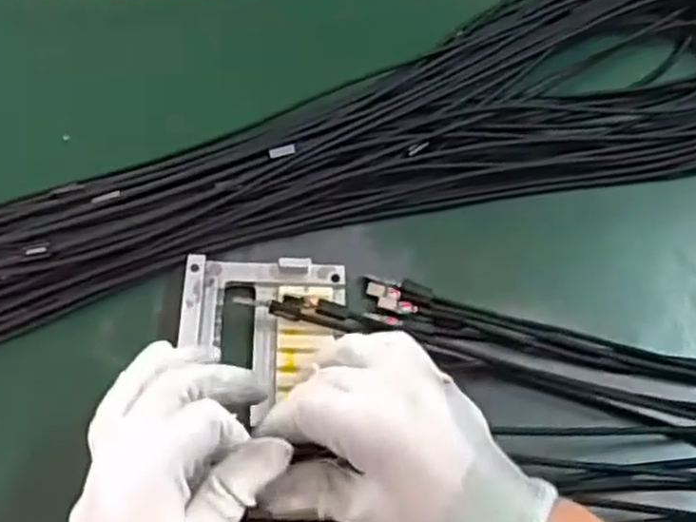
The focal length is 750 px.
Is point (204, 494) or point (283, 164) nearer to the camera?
point (204, 494)

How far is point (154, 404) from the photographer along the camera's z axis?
0.359 m

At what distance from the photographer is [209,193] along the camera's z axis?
1.599 ft

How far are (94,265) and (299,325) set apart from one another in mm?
135

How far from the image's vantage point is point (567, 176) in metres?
0.552

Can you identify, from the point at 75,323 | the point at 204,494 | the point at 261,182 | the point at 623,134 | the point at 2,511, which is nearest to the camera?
the point at 204,494

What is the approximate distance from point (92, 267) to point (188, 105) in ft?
0.982

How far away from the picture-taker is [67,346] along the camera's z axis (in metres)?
0.436

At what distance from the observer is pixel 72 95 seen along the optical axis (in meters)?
0.682

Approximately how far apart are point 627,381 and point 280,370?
206mm

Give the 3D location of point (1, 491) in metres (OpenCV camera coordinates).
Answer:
(-0.186, 0.123, 0.392)

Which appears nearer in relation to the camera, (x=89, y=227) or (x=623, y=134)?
(x=89, y=227)

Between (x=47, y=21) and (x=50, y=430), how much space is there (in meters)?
0.410

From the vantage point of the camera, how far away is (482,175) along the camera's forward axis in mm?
537

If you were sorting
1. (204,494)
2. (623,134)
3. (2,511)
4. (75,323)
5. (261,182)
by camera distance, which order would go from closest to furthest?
(204,494), (2,511), (75,323), (261,182), (623,134)

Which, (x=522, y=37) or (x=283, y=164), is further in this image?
(x=522, y=37)

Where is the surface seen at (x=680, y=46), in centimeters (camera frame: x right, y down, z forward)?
(25.7, -17.1, 61.4)

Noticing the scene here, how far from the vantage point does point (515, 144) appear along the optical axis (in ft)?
1.766

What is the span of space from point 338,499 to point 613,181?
331mm

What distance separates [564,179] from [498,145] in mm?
54

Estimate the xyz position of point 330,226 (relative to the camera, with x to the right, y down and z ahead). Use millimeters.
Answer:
(-14, -24, 508)

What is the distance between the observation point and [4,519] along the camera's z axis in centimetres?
38.3

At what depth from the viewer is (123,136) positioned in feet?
2.324
